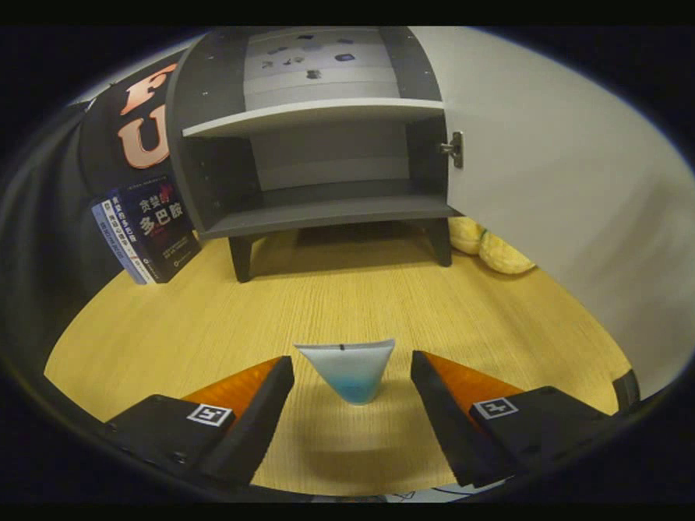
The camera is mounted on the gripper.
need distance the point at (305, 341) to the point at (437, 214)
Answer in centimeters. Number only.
26.7
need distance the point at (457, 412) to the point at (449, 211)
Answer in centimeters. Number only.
33.3
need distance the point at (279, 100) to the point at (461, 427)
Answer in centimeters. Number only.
71.6
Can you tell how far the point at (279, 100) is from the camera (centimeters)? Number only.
50.2
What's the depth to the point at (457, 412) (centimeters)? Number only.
7.5
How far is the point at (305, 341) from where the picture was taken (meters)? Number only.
0.279
